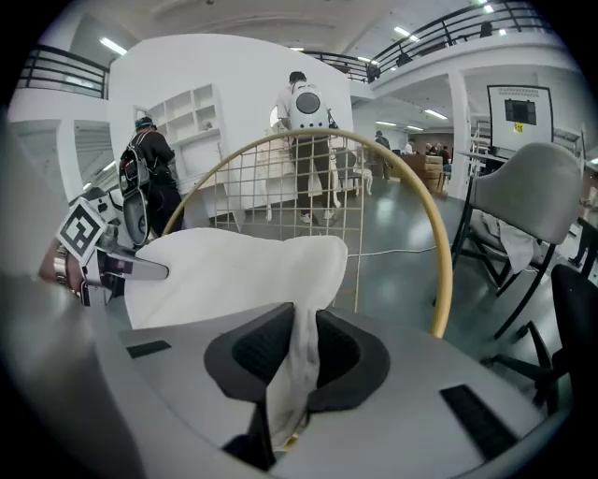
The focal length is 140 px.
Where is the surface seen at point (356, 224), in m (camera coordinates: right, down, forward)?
(0.585, -0.134, 1.411)

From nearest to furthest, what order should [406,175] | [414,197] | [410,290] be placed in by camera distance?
[406,175]
[410,290]
[414,197]

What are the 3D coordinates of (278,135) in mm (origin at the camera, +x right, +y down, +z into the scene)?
(-51, -248, 297)

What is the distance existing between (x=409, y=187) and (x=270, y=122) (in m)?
2.96

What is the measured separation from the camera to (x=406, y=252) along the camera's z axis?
93.6cm

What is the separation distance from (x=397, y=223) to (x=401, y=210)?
0.41 metres

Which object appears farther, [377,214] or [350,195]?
[350,195]

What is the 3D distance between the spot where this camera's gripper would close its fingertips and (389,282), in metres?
0.87

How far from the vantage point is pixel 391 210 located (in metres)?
1.62

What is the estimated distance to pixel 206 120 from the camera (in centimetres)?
130.6

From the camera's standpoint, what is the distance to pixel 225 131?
1469mm

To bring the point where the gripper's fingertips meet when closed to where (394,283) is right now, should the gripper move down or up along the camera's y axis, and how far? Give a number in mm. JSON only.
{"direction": "down", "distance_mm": 218}

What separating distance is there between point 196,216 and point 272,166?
122.0 centimetres

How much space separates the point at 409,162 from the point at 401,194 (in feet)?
3.78

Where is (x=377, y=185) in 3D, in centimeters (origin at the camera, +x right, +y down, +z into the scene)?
(171.4, -114.9, 279.6)

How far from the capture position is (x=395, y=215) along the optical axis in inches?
58.03

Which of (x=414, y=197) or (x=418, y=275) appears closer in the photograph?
(x=418, y=275)

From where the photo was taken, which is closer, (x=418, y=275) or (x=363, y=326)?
(x=363, y=326)

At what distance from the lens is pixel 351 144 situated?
1.92m

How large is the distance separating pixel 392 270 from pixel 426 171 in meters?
2.81

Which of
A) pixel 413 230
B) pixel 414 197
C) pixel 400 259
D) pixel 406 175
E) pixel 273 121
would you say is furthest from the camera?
pixel 414 197

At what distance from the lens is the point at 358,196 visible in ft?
7.27

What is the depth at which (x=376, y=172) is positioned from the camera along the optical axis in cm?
394.7

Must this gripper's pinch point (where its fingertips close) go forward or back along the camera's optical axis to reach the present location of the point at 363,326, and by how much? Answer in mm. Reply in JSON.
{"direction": "back", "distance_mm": 39}

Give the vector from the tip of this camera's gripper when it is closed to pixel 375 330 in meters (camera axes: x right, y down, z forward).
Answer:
(0.048, -0.002, -0.042)

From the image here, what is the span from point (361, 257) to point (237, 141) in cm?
199.9

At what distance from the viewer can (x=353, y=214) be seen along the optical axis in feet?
5.38
